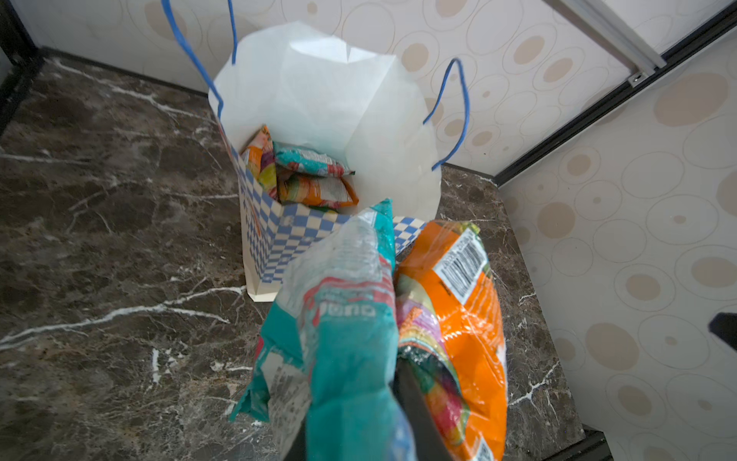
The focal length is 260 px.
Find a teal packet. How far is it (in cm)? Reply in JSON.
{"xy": [298, 159], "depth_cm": 42.5}
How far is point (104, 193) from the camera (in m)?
0.384
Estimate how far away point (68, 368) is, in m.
0.301
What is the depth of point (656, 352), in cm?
58.3
